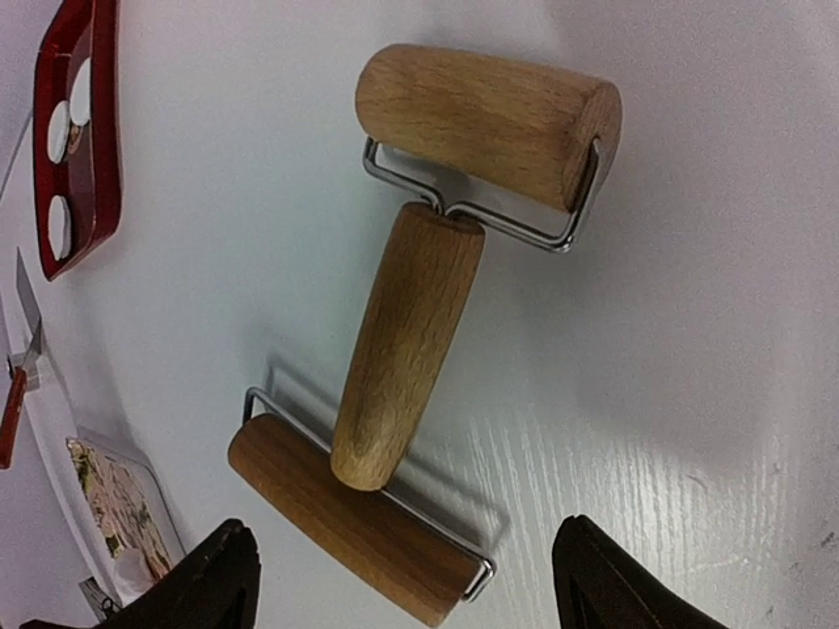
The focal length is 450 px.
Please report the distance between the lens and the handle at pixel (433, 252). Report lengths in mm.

Approx. 113 mm.

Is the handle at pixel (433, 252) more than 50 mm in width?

No.

